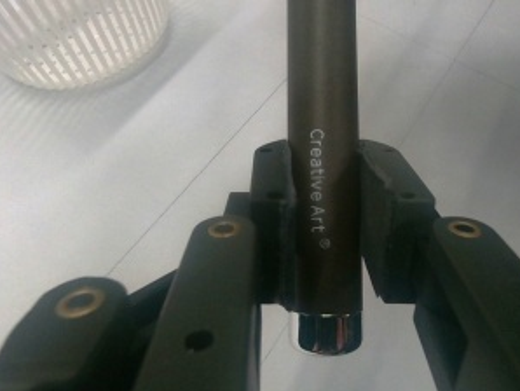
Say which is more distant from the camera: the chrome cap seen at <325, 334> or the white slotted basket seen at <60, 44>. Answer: I think the white slotted basket.
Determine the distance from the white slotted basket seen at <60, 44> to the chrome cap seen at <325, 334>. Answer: Around 22.1 cm, point to point.
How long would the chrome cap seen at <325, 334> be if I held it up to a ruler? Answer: 1.8 cm.
